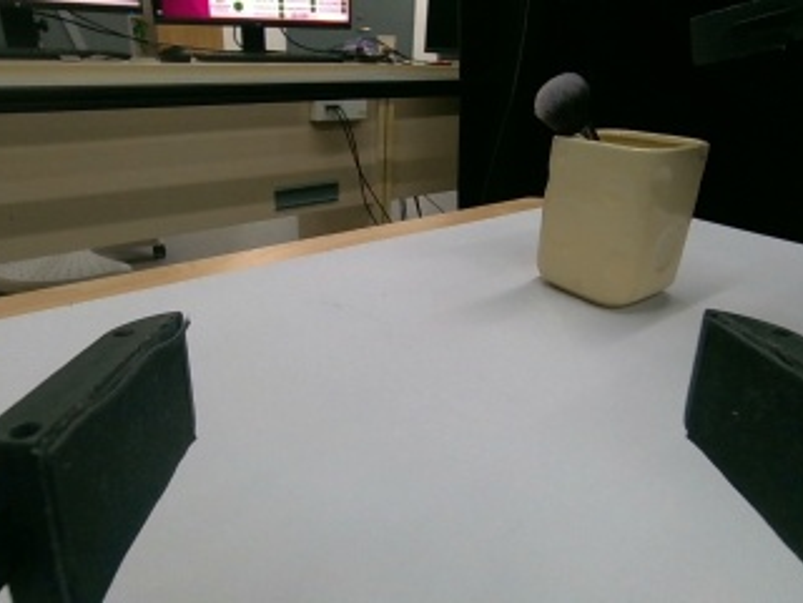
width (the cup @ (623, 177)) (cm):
9.9
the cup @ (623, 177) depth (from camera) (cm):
34.0
